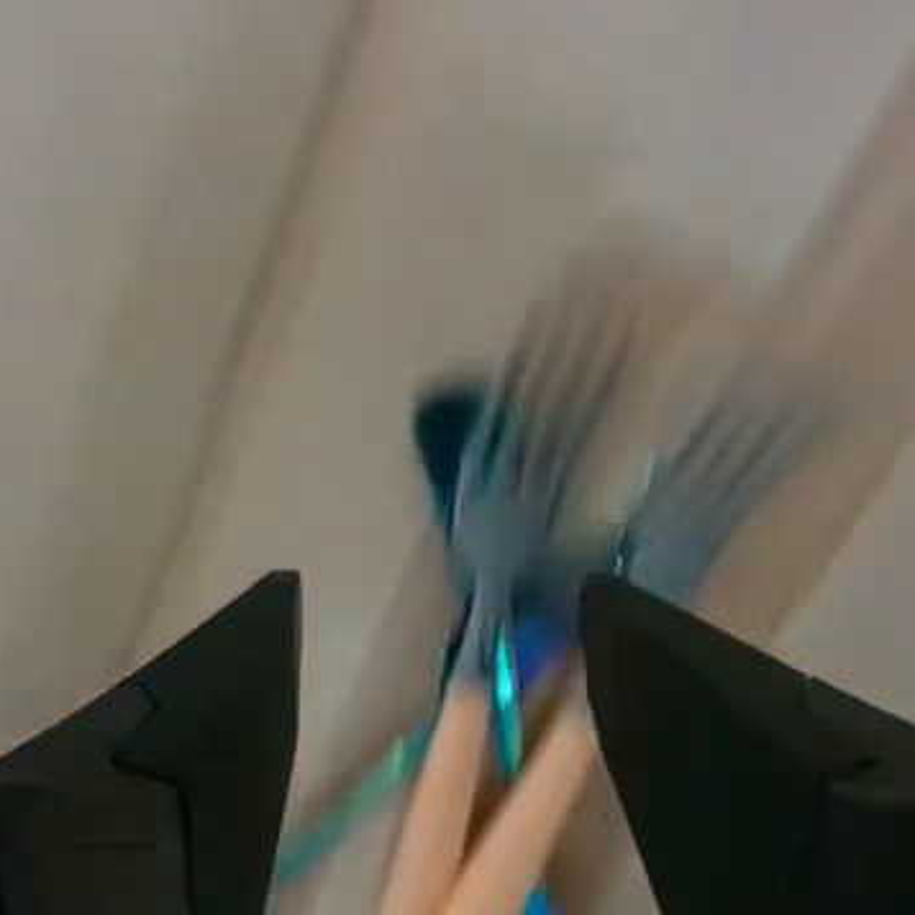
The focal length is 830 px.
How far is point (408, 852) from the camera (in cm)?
22.2
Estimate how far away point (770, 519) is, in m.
0.19
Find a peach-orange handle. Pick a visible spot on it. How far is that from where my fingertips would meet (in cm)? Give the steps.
Where the fingertips would meet: at (445, 606), depth: about 11.0 cm
Peach-orange handle: at (519, 839), depth: about 21.4 cm
Forward = object depth - fingertip depth = 21.4 - 11.0 = 10.4 cm
Right of the fingertips: about 2.9 cm
Down from the fingertips: about 7.9 cm
Distance = sqrt(forward^2 + right^2 + down^2) = sqrt(10.4^2 + 2.9^2 + 7.9^2) = 13.4 cm
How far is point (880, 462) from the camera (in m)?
0.18
